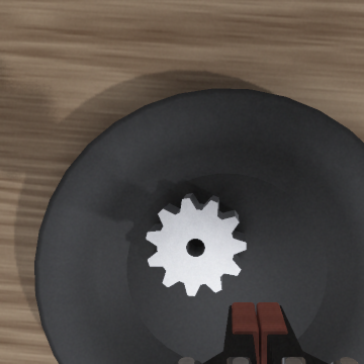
In the plane at right angles to the fingers, the tool must move to align with the gear at pixel x=191, y=256 by 3 centimeters to the left and 1 centimeter up.
The forward distance from the fingertips along the tool axis to the gear at pixel x=191, y=256 is 5 centimeters.
